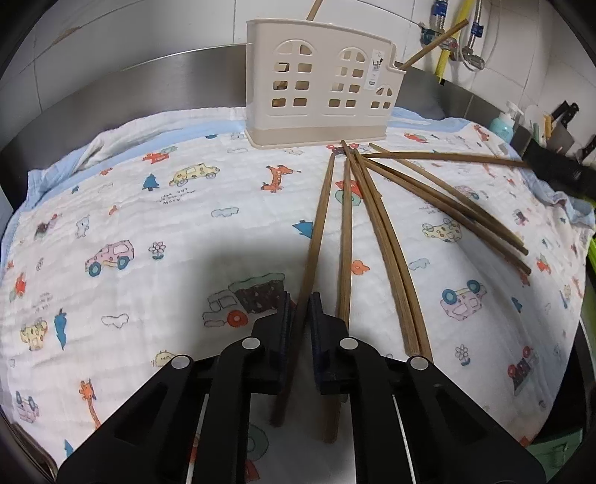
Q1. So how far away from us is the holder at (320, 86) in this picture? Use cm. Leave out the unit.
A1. 19.5

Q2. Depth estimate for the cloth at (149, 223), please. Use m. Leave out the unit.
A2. 0.153

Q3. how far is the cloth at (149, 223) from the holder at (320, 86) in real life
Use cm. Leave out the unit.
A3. 20.5

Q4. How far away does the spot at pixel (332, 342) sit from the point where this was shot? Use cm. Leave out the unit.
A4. 8.2

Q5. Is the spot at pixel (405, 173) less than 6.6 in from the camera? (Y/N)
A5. N

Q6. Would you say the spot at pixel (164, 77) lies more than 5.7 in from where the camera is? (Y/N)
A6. Y

